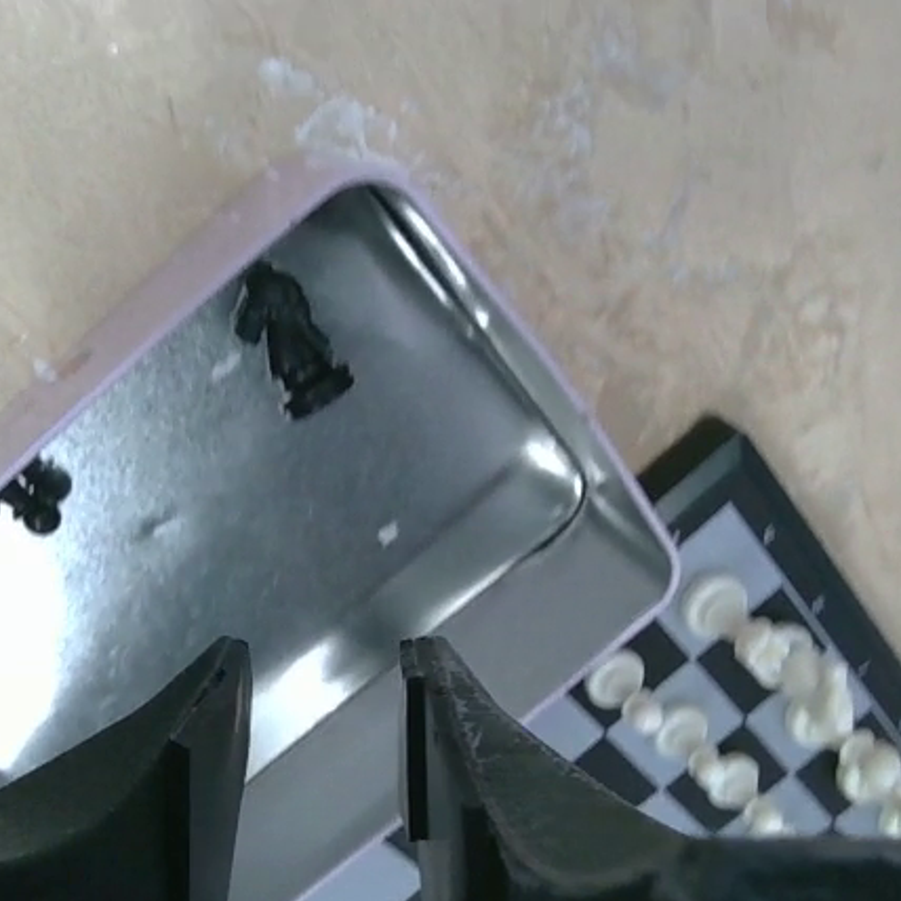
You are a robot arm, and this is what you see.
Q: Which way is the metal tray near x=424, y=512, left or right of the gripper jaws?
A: I'm going with right.
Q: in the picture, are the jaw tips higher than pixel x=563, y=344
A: No.
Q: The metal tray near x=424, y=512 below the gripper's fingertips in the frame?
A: No.
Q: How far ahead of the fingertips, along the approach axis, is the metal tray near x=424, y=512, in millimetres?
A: 70 millimeters more.
